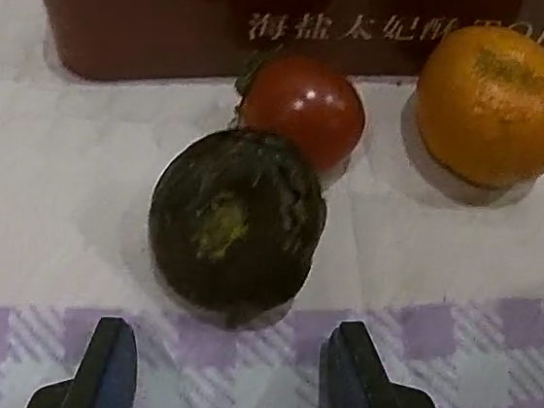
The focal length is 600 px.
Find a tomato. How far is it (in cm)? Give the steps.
Location: (308, 109)
Opposite edges: (250, 73), (359, 141)
Size in the image = √((359 - 250)² + (141 - 73)²) = 128 px
True size ≈ 3.0 cm
Distance from the camera = focal length × true size / size in the image = 600 × 3.0 / 128 = 14.1 cm
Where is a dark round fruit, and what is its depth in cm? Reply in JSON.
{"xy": [237, 227], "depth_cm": 11.6}
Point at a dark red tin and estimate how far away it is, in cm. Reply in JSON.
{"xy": [369, 48], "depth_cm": 15.4}
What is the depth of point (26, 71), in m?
0.160
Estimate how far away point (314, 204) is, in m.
0.116
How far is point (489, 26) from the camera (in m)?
0.139
